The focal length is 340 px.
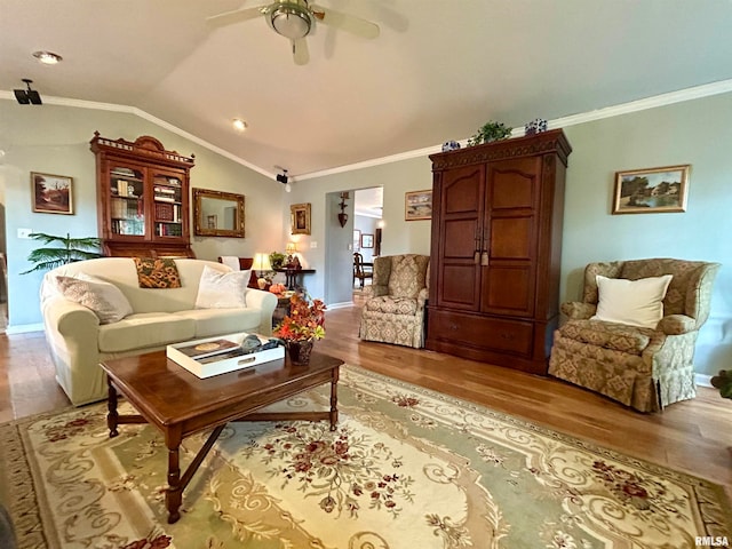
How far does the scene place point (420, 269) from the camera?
4055mm

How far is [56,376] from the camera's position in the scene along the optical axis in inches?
102

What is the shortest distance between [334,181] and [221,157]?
191 cm

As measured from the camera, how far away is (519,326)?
3.03m

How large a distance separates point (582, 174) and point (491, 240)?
1.14 m

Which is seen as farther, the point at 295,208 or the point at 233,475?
the point at 295,208

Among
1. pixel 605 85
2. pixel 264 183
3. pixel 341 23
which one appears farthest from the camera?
pixel 264 183

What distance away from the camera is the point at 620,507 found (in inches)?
54.4

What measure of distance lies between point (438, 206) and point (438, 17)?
158 cm

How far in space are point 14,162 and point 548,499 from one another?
19.3 feet

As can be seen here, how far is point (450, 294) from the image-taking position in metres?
3.47

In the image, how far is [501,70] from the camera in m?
2.84

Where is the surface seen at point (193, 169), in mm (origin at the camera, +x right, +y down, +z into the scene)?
(-2698, -1640, 5289)

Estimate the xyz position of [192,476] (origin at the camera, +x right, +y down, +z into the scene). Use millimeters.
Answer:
(-749, 872, 1458)

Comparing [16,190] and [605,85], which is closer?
[605,85]

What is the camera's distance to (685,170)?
2.79 meters

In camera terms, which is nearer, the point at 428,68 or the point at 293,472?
the point at 293,472

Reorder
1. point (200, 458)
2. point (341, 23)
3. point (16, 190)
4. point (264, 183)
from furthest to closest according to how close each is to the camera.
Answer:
point (264, 183), point (16, 190), point (341, 23), point (200, 458)

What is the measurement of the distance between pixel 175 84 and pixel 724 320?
581 cm

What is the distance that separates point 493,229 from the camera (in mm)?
3160

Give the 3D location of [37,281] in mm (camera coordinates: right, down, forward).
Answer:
(-4050, 92, 4156)

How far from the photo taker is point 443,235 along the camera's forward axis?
3.50m

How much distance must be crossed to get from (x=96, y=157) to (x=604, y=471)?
5.90 meters
